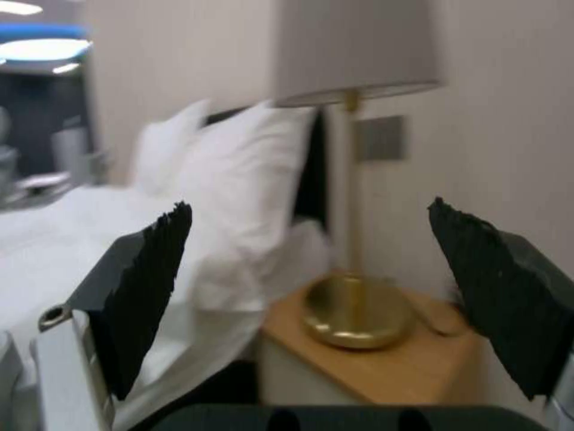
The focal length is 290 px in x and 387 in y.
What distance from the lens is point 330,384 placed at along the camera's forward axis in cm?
50.1

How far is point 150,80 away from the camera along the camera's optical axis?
191.1 centimetres

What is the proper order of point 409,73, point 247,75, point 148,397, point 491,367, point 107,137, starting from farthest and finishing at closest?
point 107,137 → point 247,75 → point 491,367 → point 148,397 → point 409,73

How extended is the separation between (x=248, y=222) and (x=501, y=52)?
0.626 metres

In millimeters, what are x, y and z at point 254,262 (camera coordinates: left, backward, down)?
(84, -725, 86)

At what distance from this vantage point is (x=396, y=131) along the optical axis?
765mm

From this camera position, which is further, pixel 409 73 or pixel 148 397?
pixel 148 397

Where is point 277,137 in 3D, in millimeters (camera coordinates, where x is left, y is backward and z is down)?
(33, -870, -176)

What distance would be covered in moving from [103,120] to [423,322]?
10.679 ft

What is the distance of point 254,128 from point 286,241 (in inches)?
11.12

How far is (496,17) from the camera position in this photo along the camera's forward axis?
1.903 ft

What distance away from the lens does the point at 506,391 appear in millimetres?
647

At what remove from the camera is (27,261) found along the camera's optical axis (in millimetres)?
635

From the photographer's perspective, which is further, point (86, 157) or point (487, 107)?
point (86, 157)

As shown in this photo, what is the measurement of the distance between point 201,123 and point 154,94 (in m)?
0.806

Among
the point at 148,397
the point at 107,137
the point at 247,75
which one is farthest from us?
the point at 107,137

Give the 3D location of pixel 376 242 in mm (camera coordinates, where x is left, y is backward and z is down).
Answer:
(-258, -848, 56)

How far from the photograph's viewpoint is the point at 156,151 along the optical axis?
4.435 feet

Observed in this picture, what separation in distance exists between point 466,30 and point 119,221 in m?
0.857

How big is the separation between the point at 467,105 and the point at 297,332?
1.717ft

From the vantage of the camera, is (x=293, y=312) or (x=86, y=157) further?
(x=86, y=157)

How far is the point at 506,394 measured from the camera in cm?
64.8

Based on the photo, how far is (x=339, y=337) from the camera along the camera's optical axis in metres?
0.526
